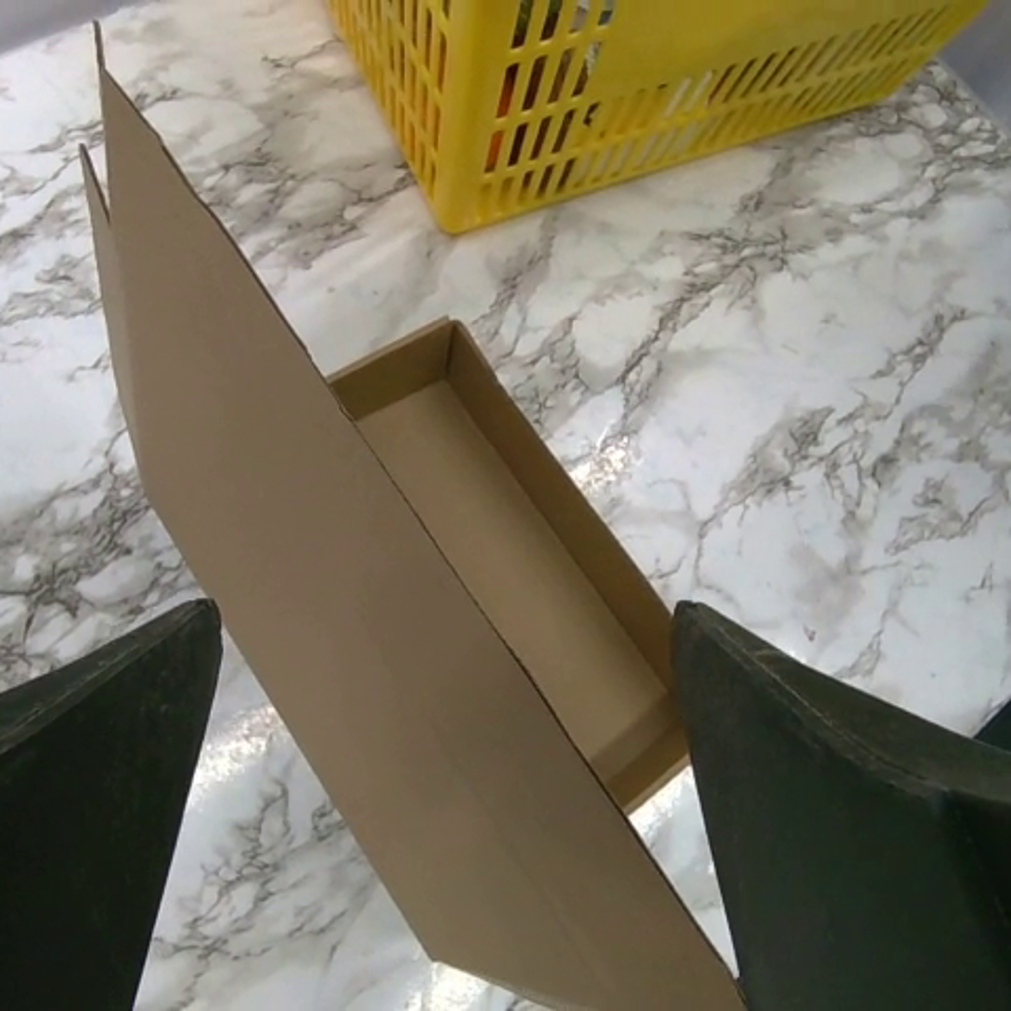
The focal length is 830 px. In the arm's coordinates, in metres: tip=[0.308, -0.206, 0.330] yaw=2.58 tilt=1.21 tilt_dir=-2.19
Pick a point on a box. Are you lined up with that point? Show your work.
Box: at (451, 632)
Spot straight below the gripper: (416, 669)
Error right in the picture ~ 0.006 m
Error up in the picture ~ 0.005 m
Picture right, in the arm's axes = (cos(yaw), sin(yaw)) = (cos(2.58), sin(2.58)) = (-0.846, 0.533)
Picture up, in the arm's axes = (-sin(yaw), cos(yaw)) = (-0.533, -0.846)
Move = error right * picture right + error up * picture up = 0.006 * (-0.846, 0.533) + 0.005 * (-0.533, -0.846) = (-0.008, -0.001) m
Target = tip + move = (0.308, -0.206) + (-0.008, -0.001) = (0.300, -0.207) m
Distance to move = sqrt((-0.008)**2 + (-0.001)**2) = 0.008 m
Lined up (within 0.02 m)? 0.008 < 0.02, so yes
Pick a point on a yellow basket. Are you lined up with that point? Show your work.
Yellow basket: at (521, 106)
Spot straight below the gripper: (416, 669)
Error right in the picture ~ 0.057 m
Error up in the picture ~ 0.303 m
Picture right, in the arm's axes = (cos(yaw), sin(yaw)) = (cos(2.58), sin(2.58)) = (-0.846, 0.533)
Picture up, in the arm's axes = (-sin(yaw), cos(yaw)) = (-0.533, -0.846)
Move = error right * picture right + error up * picture up = 0.057 * (-0.846, 0.533) + 0.303 * (-0.533, -0.846) = (-0.210, -0.226) m
Target = tip + move = (0.308, -0.206) + (-0.210, -0.226) = (0.098, -0.432) m
Distance to move = sqrt((-0.210)**2 + (-0.226)**2) = 0.309 m
Lined up (within 0.02 m)? 0.309 >= 0.02, so no
